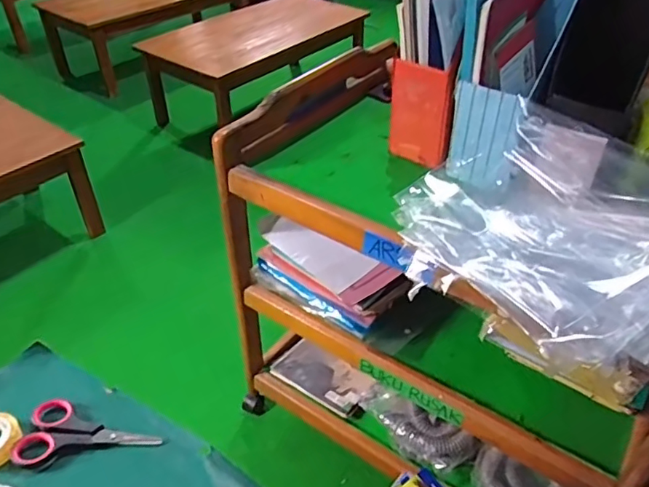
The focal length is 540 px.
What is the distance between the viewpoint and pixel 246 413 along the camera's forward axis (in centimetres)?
129.7

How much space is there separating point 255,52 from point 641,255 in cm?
182.7

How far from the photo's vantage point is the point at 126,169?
1.870 meters

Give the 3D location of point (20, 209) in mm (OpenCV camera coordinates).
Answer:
(-1058, -119, 1917)

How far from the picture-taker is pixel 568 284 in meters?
0.640

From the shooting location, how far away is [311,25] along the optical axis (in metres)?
2.230

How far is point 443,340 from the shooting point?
929 millimetres

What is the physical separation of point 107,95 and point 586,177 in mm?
2277

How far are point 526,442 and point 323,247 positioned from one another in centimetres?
44.7

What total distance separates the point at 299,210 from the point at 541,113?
372 mm

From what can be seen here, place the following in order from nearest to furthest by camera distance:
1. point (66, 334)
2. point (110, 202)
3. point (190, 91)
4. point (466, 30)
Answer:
point (466, 30) < point (66, 334) < point (110, 202) < point (190, 91)

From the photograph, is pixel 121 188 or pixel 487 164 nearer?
pixel 487 164

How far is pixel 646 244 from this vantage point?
65.2cm

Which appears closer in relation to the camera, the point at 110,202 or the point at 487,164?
the point at 487,164

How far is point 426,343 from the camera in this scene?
0.944 metres

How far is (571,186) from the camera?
2.272 feet

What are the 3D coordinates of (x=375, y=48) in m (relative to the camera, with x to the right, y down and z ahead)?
(0.109, -0.413, 1.151)

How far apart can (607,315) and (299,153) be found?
0.560m

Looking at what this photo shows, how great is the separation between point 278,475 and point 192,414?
10.11 inches

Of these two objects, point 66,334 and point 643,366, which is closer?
point 643,366

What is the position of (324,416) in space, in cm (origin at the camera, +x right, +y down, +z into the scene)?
(0.0, 36.8, 115.4)

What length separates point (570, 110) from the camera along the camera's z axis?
72.5 cm

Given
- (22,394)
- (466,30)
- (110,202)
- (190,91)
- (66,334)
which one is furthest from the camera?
(190,91)
